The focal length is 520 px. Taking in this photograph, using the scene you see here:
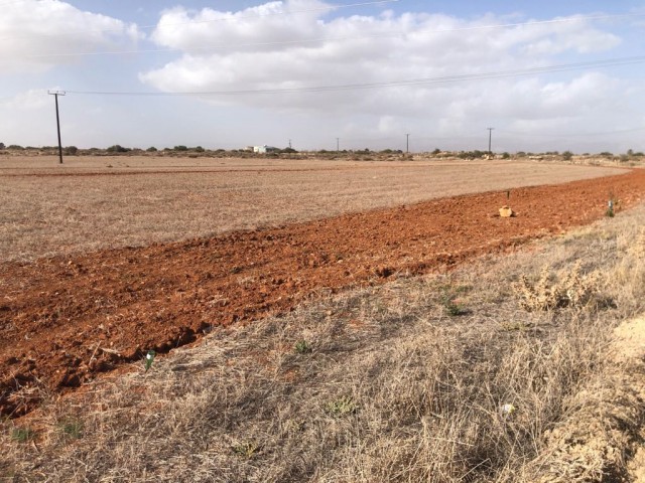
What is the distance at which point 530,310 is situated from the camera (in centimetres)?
697

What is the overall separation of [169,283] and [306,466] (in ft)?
20.2

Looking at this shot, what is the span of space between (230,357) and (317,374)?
104cm

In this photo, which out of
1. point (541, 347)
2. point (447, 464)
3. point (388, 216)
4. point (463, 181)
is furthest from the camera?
point (463, 181)

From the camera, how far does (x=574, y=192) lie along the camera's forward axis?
30688mm

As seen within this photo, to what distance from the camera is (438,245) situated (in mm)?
13211

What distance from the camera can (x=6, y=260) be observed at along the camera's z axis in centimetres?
1073

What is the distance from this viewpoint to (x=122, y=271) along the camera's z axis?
395 inches

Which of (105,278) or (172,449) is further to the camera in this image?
(105,278)

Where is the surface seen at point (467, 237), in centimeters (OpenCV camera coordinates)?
(402, -10, 1449)

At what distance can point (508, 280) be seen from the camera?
8.66 m

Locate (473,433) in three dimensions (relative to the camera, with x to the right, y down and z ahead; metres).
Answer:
(1.10, 1.40, 3.82)

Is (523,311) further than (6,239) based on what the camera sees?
No

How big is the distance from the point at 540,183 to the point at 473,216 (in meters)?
23.5

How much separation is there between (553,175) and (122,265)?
50098 mm

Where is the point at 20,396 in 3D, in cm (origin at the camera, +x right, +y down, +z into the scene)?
(-281, 145, 486)

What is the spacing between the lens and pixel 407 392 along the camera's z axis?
14.3ft

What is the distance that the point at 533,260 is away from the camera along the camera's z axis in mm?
10367

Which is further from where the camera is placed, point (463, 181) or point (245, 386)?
point (463, 181)

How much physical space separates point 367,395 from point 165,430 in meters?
1.64

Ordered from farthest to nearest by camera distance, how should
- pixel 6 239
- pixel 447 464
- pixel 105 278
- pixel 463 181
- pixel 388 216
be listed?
pixel 463 181 → pixel 388 216 → pixel 6 239 → pixel 105 278 → pixel 447 464

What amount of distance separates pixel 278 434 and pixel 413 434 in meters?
1.02

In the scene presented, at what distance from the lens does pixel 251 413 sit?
433 cm
